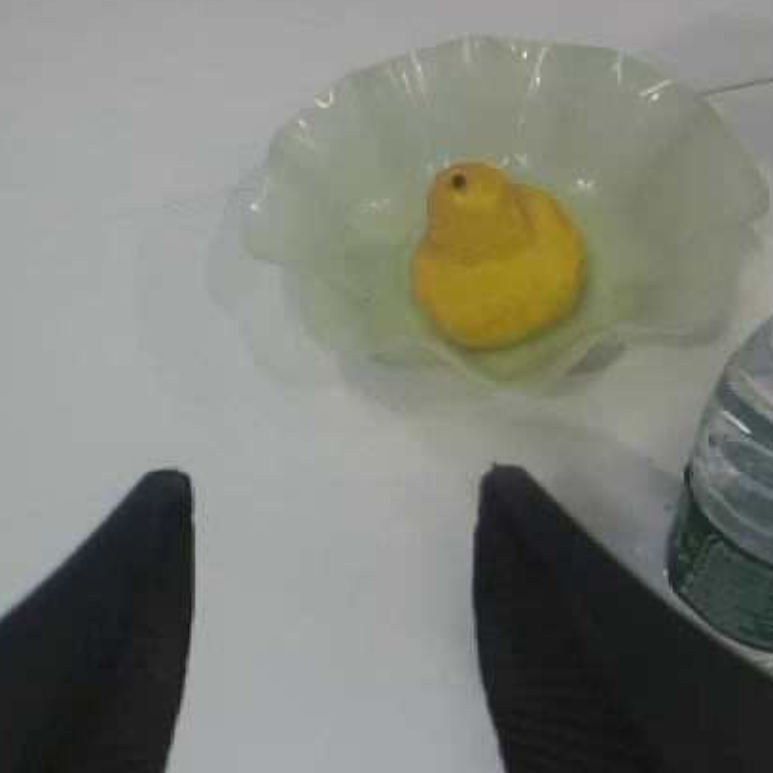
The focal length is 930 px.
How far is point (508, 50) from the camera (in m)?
0.48
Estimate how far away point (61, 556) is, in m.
0.38
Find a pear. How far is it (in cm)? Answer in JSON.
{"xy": [495, 262], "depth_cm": 37.6}
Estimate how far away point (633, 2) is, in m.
0.58
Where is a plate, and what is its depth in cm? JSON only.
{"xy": [334, 207], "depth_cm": 46.4}
